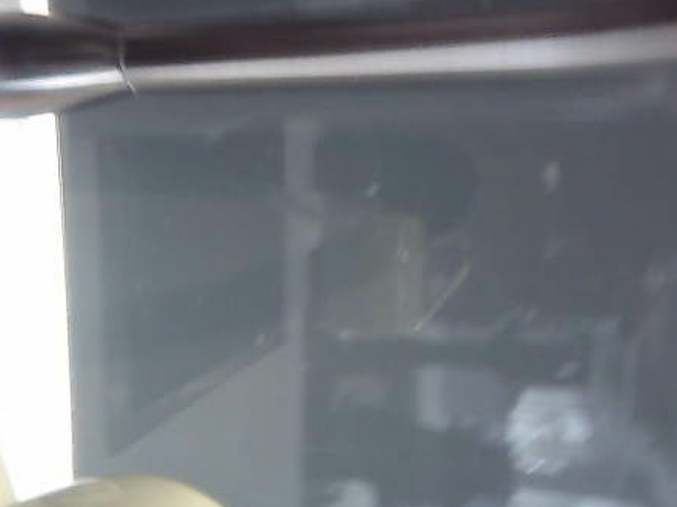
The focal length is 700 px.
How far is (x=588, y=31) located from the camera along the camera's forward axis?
223mm

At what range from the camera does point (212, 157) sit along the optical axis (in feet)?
1.126

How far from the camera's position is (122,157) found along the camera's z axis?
35.5 centimetres

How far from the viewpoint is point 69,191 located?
364 millimetres

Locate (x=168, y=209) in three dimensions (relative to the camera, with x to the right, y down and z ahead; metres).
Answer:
(-0.087, -0.022, 0.352)

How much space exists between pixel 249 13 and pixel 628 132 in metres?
0.176

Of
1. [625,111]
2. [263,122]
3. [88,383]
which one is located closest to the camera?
[625,111]

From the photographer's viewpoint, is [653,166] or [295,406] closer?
[653,166]

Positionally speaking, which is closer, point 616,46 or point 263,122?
point 616,46

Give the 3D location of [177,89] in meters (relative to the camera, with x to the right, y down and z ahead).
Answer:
(-0.062, -0.062, 0.268)

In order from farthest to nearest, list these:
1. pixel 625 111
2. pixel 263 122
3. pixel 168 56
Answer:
pixel 263 122 → pixel 625 111 → pixel 168 56

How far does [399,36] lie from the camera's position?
23.9cm

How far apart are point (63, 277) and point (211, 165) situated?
0.103m

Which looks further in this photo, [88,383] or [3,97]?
[88,383]

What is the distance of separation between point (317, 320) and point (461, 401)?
79 millimetres

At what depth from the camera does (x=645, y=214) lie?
30.2 centimetres

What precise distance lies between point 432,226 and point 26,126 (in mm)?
206

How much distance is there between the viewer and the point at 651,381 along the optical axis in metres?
0.311

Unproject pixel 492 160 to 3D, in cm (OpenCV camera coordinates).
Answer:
(6.7, -4.1, 31.2)

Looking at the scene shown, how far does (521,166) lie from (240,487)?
0.711 feet

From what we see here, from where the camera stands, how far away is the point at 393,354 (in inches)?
13.25

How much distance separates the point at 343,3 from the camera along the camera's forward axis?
31.9 cm
